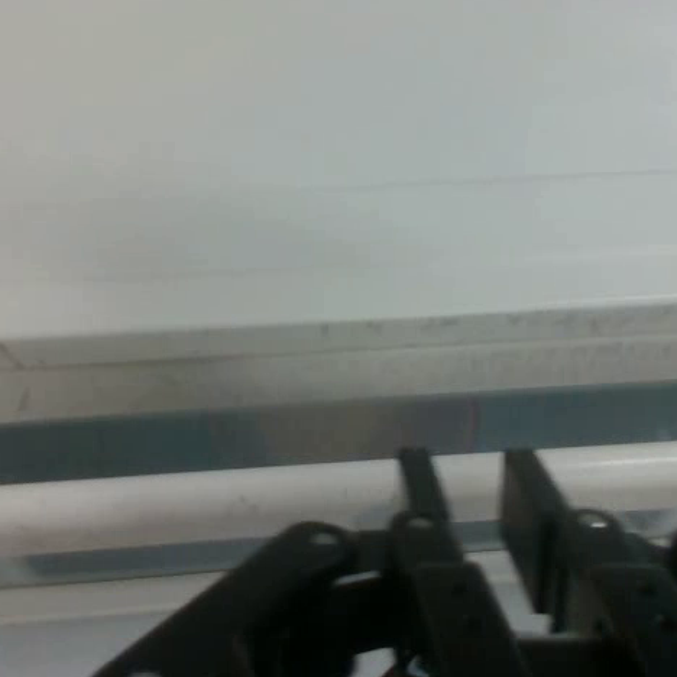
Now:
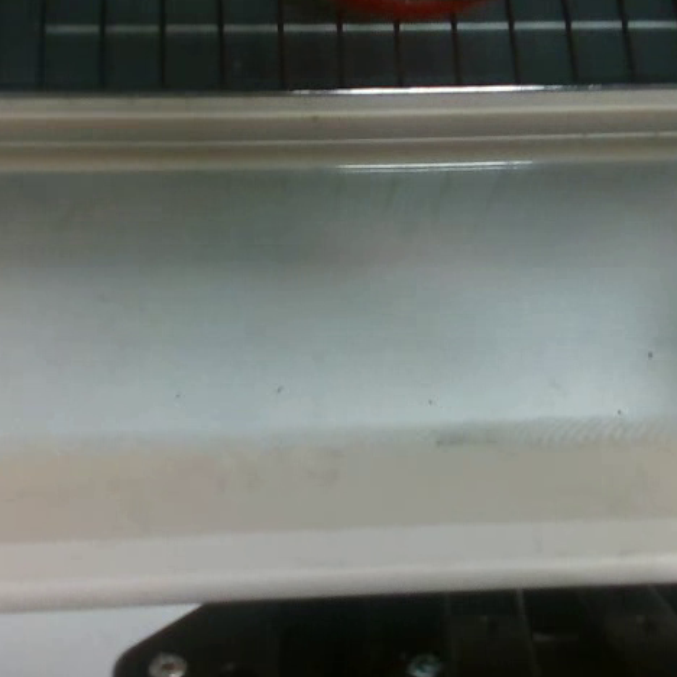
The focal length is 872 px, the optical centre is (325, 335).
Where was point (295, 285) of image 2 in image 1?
out of view
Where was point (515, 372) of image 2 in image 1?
out of view
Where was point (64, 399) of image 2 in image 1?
out of view
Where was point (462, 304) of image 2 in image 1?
out of view
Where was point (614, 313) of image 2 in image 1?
out of view
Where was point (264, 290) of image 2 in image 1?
out of view
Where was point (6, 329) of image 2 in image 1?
out of view
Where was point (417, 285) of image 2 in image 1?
out of view
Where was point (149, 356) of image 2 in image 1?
out of view
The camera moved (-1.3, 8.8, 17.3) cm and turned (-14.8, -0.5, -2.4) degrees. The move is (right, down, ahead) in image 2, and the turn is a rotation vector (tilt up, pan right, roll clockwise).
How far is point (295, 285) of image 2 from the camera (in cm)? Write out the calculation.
Match in image 1: out of view, so can't triangulate
Estimated depth ≈ 36.1 cm
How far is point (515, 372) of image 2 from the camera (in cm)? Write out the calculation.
Match in image 1: out of view, so can't triangulate
Estimated depth ≈ 35.3 cm
